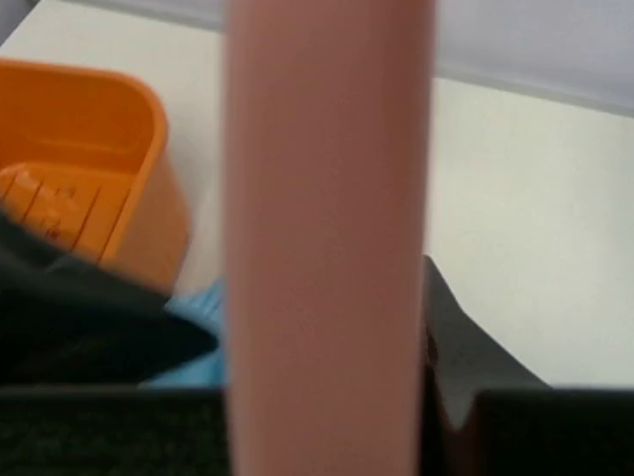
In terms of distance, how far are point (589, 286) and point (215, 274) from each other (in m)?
0.364

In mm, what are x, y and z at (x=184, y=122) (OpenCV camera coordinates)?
(-150, -134, 790)

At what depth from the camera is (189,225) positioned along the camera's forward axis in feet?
2.288

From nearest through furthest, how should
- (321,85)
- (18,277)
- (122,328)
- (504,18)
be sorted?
(321,85), (18,277), (122,328), (504,18)

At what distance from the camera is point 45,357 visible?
0.226m

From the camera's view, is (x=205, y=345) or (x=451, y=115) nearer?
(x=205, y=345)

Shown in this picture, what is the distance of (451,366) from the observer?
86mm

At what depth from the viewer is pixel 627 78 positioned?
706mm

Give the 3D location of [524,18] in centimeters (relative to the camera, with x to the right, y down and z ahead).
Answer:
(22.0, -23.4, 68.7)

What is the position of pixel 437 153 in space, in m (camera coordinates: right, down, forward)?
(0.132, -0.093, 0.730)

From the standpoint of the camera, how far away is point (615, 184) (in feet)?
2.240

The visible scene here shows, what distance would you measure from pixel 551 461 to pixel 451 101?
76.5 cm

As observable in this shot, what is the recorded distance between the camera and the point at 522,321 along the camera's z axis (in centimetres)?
62.4

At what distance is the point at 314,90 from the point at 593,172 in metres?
0.710

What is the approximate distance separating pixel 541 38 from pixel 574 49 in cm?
3.8

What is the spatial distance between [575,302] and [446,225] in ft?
0.483

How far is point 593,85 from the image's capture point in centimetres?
73.5

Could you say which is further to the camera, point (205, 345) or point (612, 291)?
point (612, 291)

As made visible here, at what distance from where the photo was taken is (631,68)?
692 mm

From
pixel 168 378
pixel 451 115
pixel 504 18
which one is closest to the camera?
pixel 168 378

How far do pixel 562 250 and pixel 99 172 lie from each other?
0.479 metres

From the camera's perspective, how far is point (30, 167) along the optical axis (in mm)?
743

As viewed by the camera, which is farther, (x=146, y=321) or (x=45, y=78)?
(x=45, y=78)
